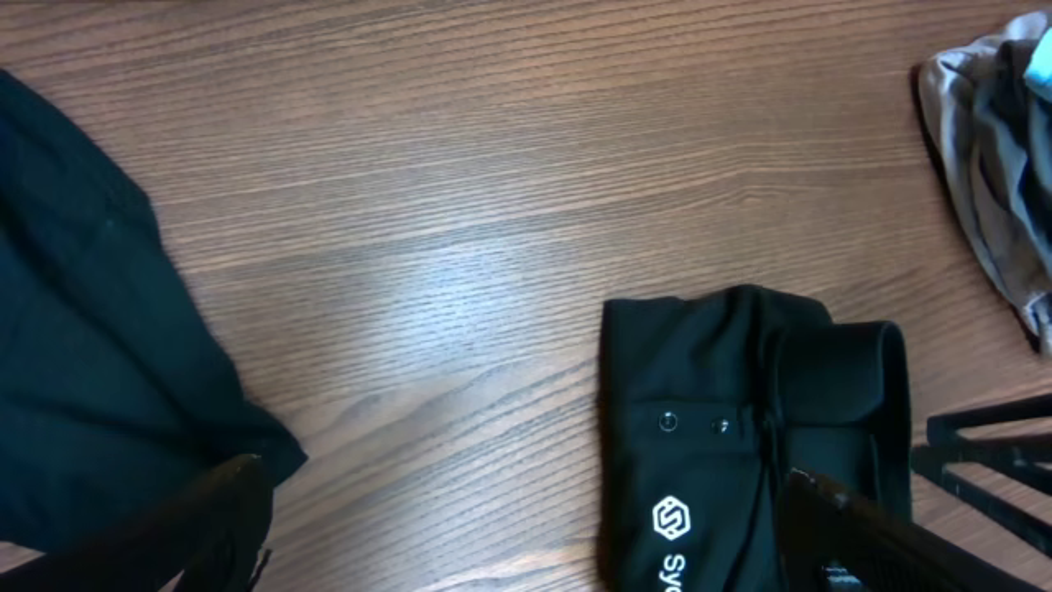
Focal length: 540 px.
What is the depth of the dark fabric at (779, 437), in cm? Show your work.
Physical size: about 17.8 cm
Edge pixels: (604, 440), (910, 435)
Apparent size = sqrt((910 - 604)^2 + (440 - 435)^2) = 306 px
Depth = focal length * physical size / apparent size = 540 * 17.8 / 306 = 31.4 cm
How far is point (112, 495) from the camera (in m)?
0.273
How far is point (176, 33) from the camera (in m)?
0.316
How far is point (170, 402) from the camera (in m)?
0.285
